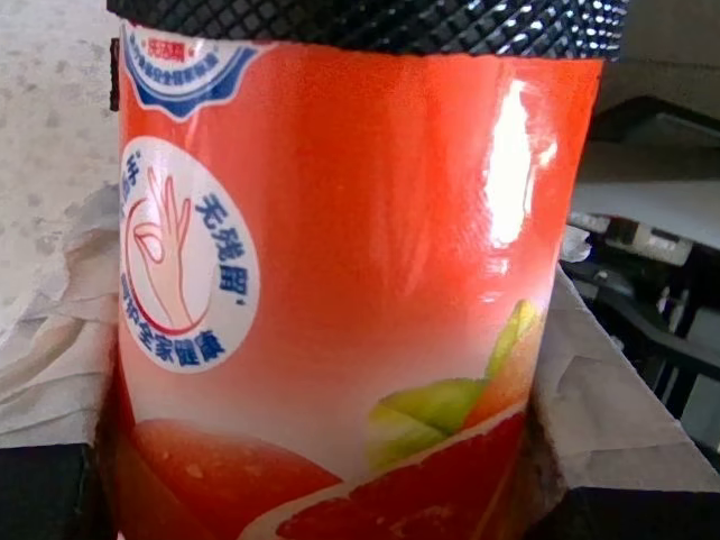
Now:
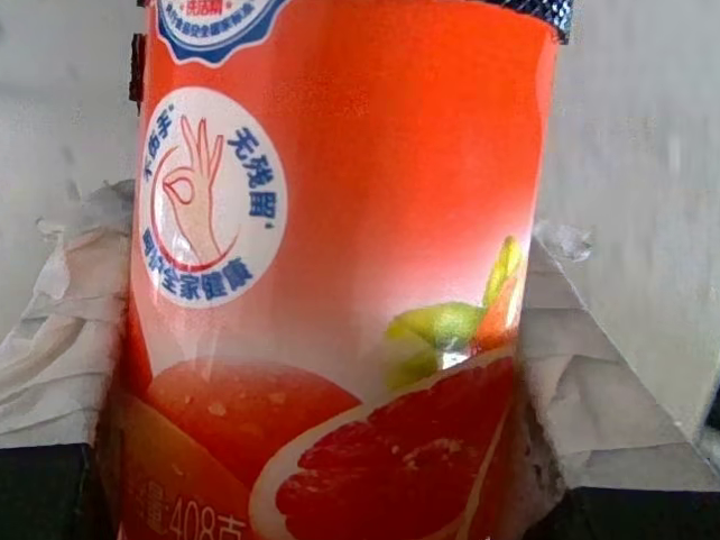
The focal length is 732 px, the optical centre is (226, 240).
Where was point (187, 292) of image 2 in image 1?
moved
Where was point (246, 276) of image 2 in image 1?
moved
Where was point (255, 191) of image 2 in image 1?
moved
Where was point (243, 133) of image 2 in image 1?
moved
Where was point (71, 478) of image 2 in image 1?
on the gripper
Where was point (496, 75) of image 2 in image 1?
moved
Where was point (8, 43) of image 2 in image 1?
out of view
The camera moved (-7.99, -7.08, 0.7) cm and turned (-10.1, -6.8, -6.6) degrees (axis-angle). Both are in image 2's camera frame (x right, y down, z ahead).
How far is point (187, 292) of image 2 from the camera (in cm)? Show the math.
In image 1: it moved, so can't triangulate
Estimated depth ≈ 9.2 cm
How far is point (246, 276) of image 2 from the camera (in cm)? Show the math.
In image 1: it moved, so can't triangulate
Estimated depth ≈ 8.8 cm
